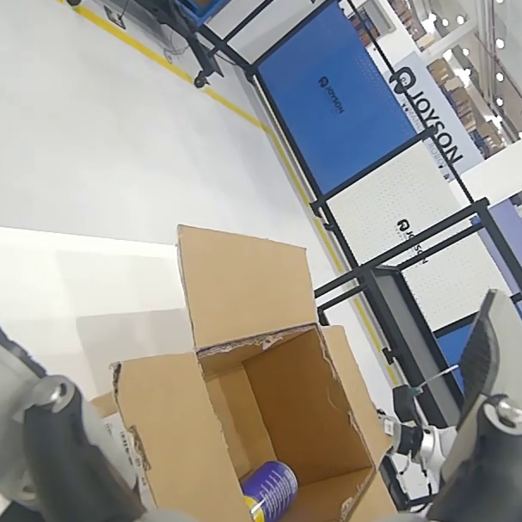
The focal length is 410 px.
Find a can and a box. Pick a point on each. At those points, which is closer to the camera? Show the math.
Can: pixel (269, 489), depth ≈ 51.5 cm
Box: pixel (265, 385), depth ≈ 67.6 cm
Comparison: 51.5 < 67.6
Closer to the camera: can
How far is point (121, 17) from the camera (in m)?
2.352
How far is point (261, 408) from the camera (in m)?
0.677
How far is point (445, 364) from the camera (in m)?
1.365
